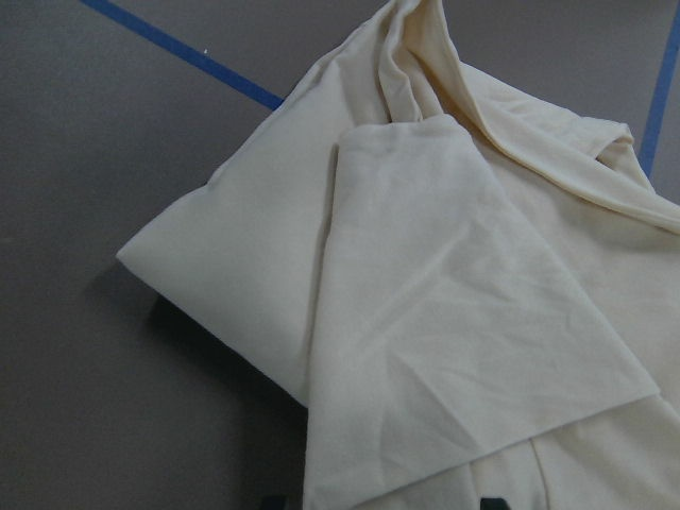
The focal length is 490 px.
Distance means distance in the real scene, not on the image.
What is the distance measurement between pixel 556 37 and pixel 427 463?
31.2 centimetres

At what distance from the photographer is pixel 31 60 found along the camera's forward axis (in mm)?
251

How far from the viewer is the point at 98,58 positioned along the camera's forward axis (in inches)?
10.22

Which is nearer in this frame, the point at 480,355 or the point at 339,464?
the point at 339,464

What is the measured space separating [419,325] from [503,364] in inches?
1.45

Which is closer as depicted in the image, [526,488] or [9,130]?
[526,488]

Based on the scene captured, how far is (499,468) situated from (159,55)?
26.1 centimetres

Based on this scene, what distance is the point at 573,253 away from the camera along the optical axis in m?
0.261

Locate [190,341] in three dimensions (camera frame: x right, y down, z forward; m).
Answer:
(-0.063, 0.037, 0.205)

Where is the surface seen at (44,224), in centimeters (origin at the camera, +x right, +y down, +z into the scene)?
(-13.0, -1.3, 21.4)

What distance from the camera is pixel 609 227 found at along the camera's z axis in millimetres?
266

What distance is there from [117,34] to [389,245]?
0.652 feet

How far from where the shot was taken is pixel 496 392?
7.35 inches

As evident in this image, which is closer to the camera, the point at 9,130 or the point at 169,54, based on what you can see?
the point at 9,130

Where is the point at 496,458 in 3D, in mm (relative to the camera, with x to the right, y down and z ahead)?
(58, 77, 183)

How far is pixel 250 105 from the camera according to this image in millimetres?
266

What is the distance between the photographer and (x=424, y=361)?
183 millimetres

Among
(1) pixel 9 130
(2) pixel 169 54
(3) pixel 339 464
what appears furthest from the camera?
(2) pixel 169 54

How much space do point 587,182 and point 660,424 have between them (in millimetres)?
125

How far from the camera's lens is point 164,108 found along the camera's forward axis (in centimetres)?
25.4

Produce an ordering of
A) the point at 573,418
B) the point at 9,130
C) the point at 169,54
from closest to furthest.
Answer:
the point at 573,418 → the point at 9,130 → the point at 169,54

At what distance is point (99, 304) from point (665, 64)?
0.406m

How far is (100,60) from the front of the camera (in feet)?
0.851
